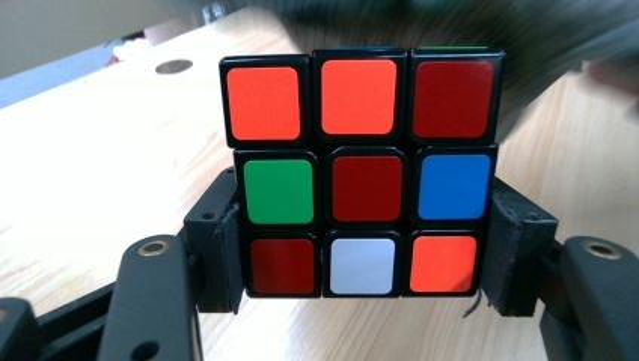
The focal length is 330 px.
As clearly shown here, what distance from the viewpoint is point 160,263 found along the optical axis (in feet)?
0.213

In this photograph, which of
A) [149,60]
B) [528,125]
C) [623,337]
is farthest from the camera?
[149,60]

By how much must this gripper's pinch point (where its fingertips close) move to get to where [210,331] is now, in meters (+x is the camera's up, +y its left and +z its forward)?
(-0.074, 0.068, 0.062)

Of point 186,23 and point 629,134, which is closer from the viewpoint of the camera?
point 629,134

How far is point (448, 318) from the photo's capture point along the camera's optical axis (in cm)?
17.7

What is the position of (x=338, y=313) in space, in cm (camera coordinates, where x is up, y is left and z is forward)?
(-7.4, -1.1, 18.1)

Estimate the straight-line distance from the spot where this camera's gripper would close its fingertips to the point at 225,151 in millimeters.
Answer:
203

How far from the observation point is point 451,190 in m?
0.077

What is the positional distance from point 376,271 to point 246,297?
5.01 inches

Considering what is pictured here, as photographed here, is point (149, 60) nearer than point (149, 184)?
No

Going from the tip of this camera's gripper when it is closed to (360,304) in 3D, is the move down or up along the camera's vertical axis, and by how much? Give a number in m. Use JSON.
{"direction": "down", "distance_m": 0.063}

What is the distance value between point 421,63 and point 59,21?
5.562ft

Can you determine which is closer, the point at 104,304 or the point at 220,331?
the point at 104,304

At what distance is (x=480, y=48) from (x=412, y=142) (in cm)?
2.3

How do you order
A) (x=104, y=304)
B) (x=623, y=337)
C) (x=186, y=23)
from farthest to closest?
(x=186, y=23)
(x=104, y=304)
(x=623, y=337)

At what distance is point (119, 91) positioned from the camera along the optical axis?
0.384 m

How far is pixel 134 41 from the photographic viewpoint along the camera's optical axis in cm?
191.5

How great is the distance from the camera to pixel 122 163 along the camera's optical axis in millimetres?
285

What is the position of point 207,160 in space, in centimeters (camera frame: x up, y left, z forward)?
(1.8, 9.7, 28.3)

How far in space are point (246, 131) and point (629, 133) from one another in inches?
14.35

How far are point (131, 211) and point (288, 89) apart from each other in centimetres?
22.0

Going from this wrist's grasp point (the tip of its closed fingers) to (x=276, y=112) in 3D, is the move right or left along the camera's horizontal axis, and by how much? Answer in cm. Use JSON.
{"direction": "left", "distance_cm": 1.9}

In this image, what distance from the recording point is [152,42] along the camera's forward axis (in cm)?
187.8

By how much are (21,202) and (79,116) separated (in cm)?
12.8

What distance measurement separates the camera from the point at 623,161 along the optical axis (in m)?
0.263

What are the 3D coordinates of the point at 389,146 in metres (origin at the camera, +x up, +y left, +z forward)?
(0.008, -0.016, 0.075)

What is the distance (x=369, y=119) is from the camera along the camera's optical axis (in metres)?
0.073
